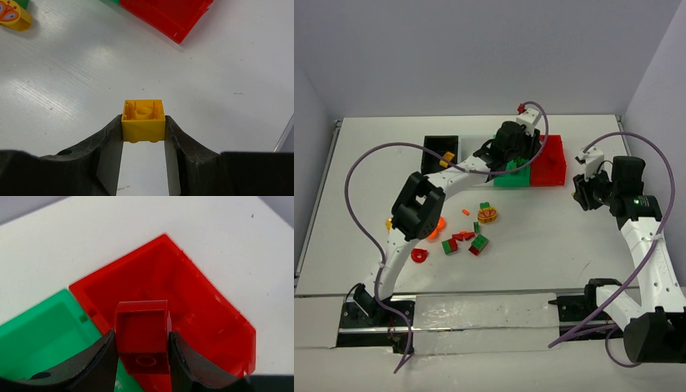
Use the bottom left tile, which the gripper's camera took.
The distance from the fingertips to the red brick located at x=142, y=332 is sixteen millimetres.
